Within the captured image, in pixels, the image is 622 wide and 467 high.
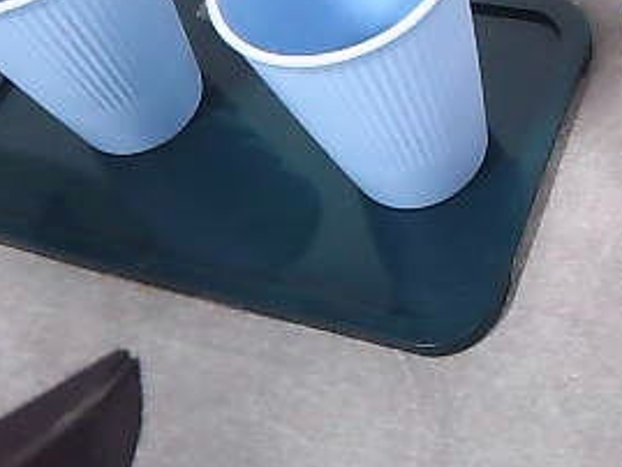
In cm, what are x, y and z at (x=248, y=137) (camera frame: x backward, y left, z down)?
(-43.7, 2.6, -4.0)

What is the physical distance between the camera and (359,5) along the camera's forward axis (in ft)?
1.25

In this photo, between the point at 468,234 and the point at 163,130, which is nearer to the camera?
the point at 468,234

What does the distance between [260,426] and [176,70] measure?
14.8 centimetres

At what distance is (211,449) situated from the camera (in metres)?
0.38

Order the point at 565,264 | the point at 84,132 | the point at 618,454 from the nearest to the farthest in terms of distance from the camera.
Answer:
the point at 618,454, the point at 565,264, the point at 84,132

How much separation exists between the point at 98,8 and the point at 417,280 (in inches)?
5.85

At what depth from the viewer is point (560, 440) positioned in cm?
33.8

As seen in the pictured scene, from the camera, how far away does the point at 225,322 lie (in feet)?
1.31

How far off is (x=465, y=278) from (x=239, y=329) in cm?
8.7

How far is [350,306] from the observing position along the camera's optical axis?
0.38 m

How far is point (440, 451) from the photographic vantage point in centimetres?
35.0

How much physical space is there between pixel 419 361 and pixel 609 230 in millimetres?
83

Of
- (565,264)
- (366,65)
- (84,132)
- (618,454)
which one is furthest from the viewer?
(84,132)

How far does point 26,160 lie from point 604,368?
10.34 inches

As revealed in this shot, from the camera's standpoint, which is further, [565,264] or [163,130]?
[163,130]

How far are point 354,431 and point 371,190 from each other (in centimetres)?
8.7

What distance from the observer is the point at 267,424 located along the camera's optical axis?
375mm

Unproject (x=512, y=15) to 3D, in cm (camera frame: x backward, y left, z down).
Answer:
(-42.4, -8.3, -9.1)

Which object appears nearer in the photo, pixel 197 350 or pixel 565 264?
pixel 565 264

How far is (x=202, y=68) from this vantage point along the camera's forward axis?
1.527ft

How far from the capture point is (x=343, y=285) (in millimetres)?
388

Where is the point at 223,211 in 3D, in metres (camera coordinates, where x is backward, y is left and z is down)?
(-0.422, 0.034, -0.009)
